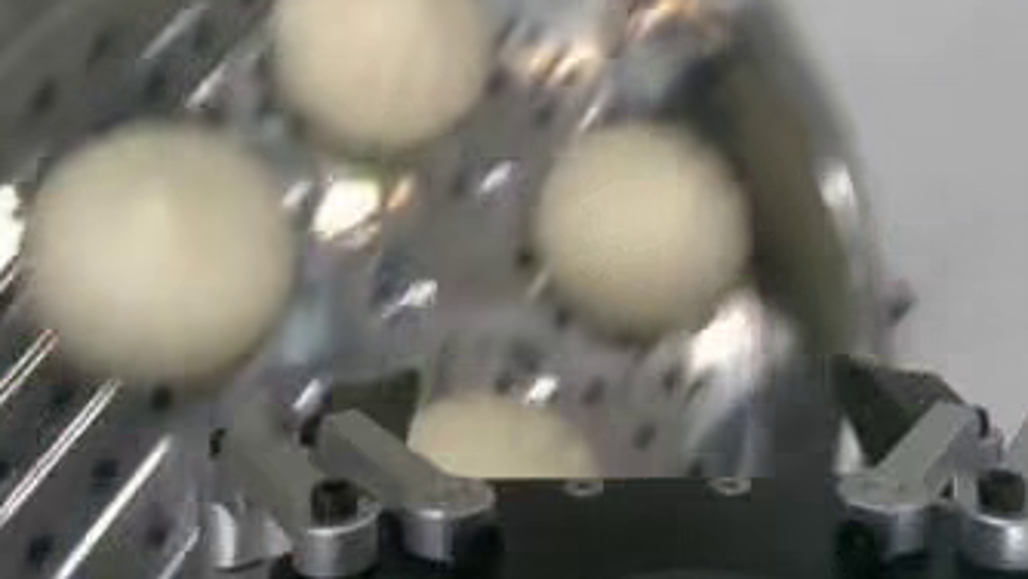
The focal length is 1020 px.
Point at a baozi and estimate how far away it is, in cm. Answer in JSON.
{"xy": [386, 38], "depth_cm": 32.6}
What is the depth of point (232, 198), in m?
0.29
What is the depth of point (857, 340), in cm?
33.4
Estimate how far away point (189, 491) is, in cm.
29.2
